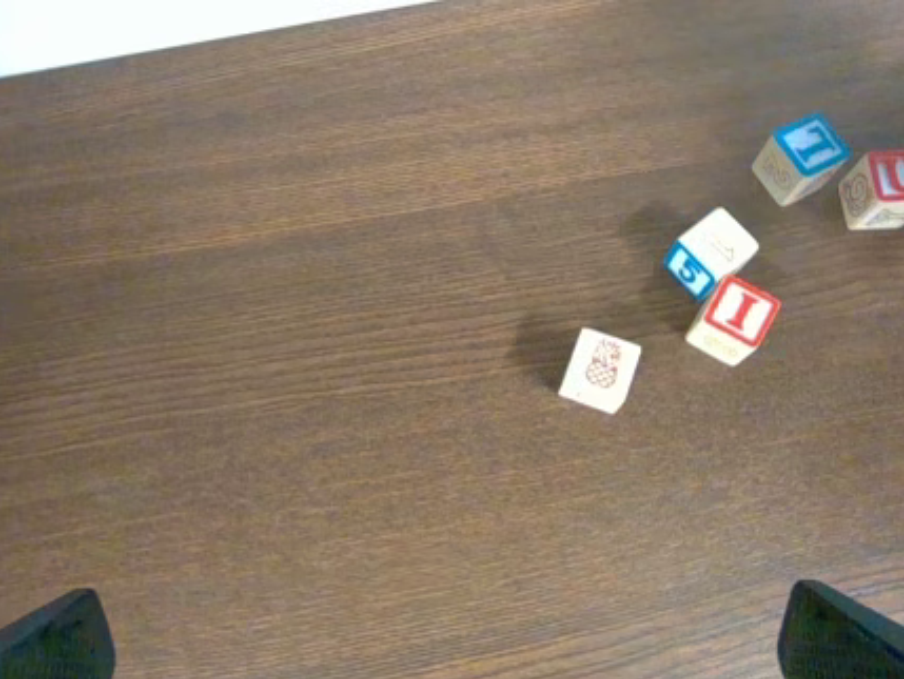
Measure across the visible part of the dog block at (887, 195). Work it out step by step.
True size ≈ 4.1 cm
Edges: (887, 150), (887, 228)
Apparent size = 228 − 150 = 78 px
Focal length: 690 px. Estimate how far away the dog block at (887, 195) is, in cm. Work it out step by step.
Distance = focal length × true size ÷ apparent size = 690 × 4.1 ÷ 78 = 36.3 cm
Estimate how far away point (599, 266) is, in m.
0.383
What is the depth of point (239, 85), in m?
0.428
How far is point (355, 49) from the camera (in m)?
0.432
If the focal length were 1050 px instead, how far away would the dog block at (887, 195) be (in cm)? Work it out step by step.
Distance = focal length × true size ÷ apparent size = 1050 × 4.1 ÷ 78 = 55.2 cm
